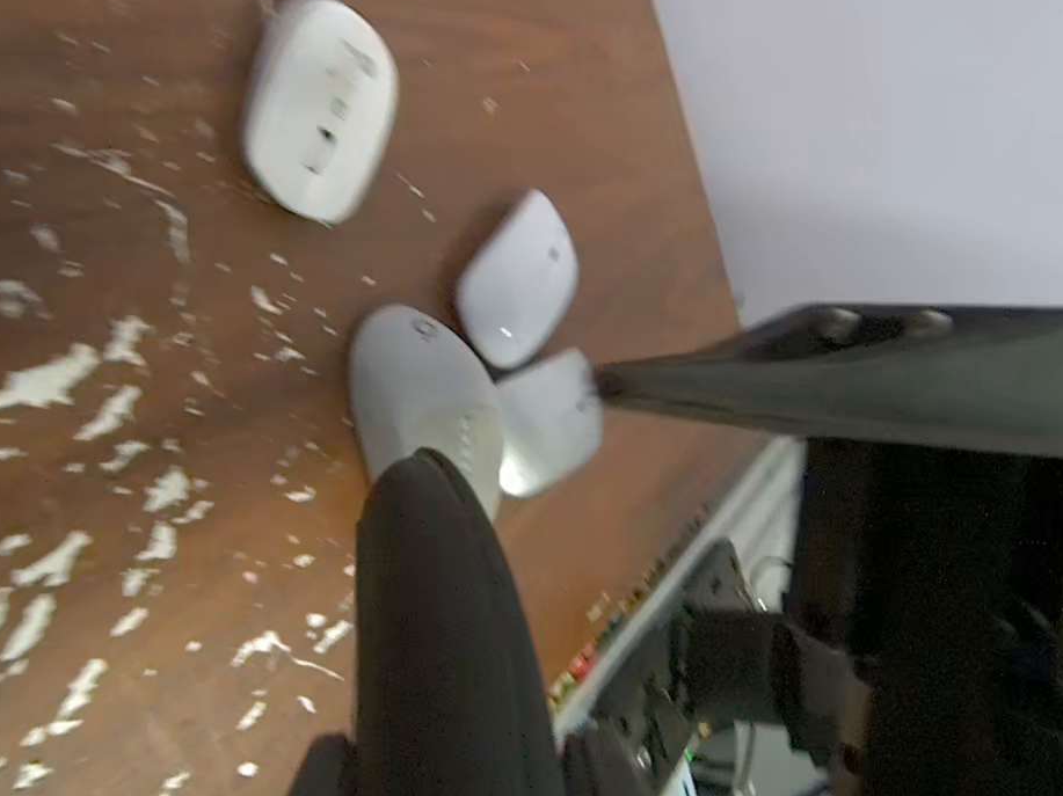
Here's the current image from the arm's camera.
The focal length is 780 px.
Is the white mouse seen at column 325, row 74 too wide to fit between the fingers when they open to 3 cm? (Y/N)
Y
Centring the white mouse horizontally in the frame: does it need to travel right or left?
right
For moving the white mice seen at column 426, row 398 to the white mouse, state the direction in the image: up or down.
up
